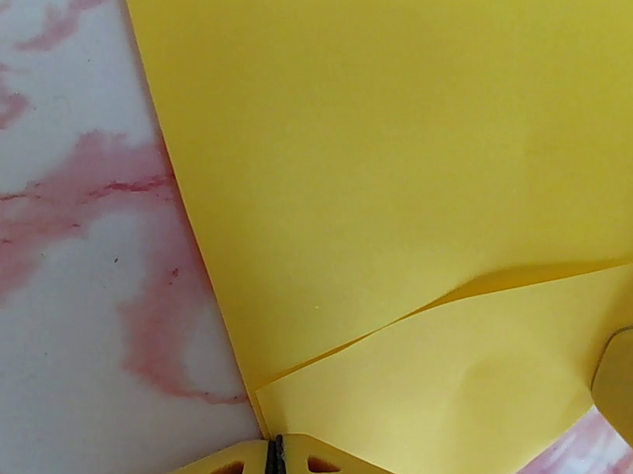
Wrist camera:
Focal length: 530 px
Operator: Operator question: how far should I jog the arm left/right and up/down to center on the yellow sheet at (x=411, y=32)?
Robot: 3 cm to the right and 7 cm up, roughly.
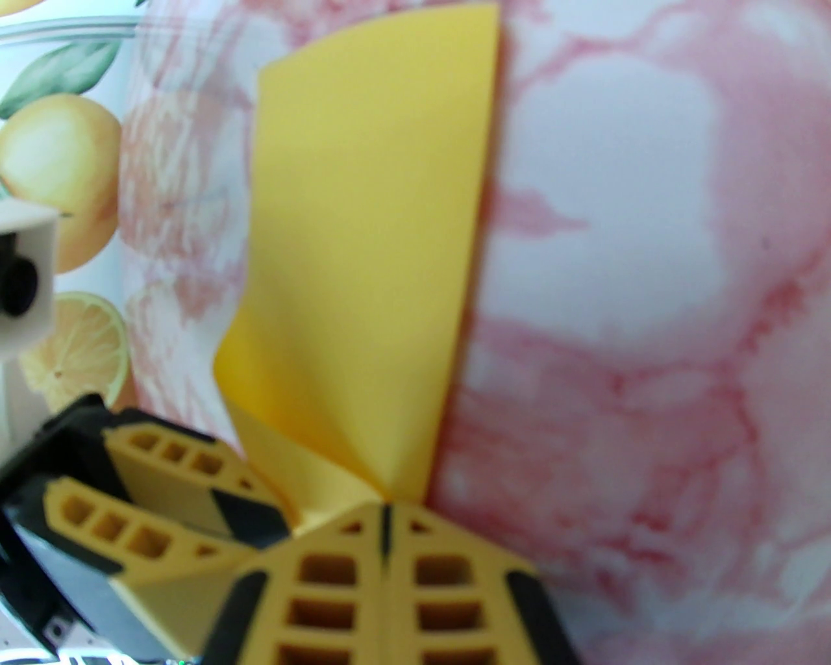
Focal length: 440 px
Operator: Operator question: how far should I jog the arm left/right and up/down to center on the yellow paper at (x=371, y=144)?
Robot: 1 cm to the left and 8 cm up, roughly.
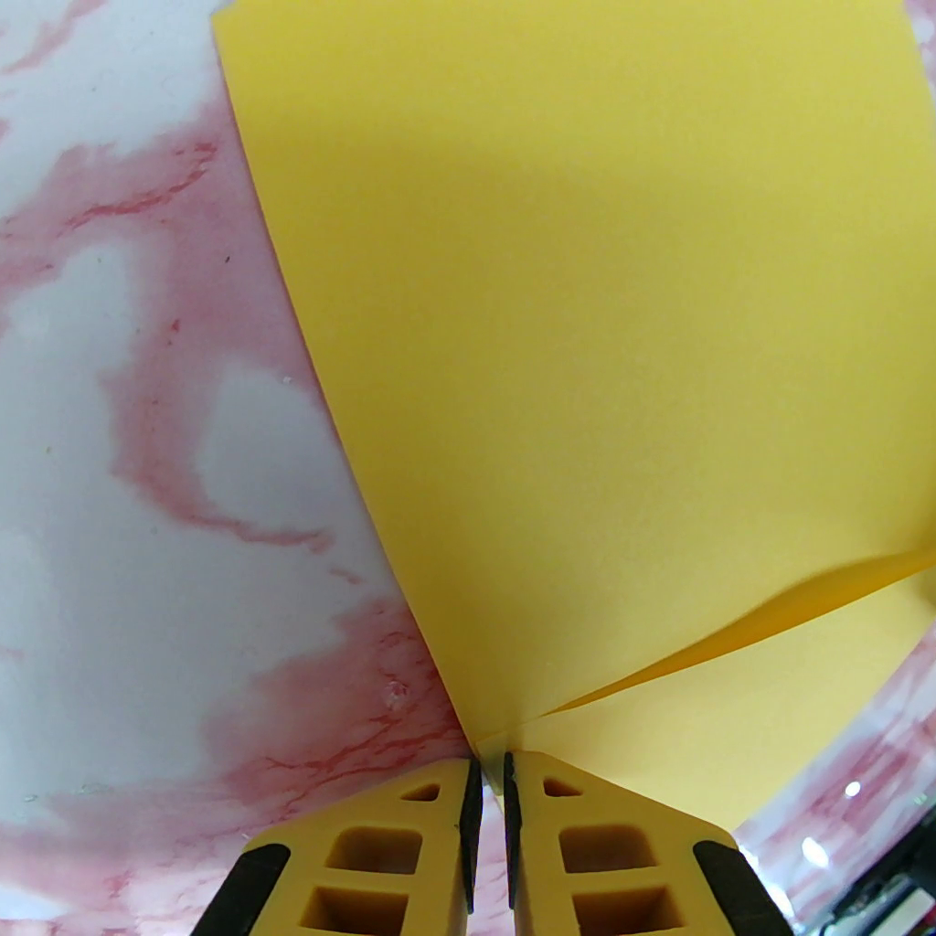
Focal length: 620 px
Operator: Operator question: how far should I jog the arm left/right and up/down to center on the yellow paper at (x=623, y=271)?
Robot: 2 cm to the right and 7 cm up, roughly.
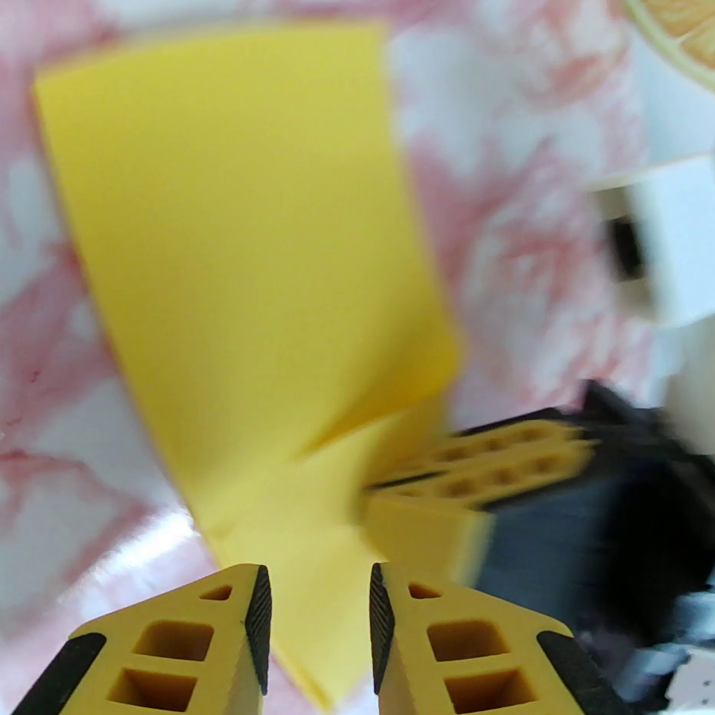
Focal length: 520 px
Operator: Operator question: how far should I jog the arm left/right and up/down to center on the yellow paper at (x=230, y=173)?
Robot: 1 cm to the left and 6 cm up, roughly.
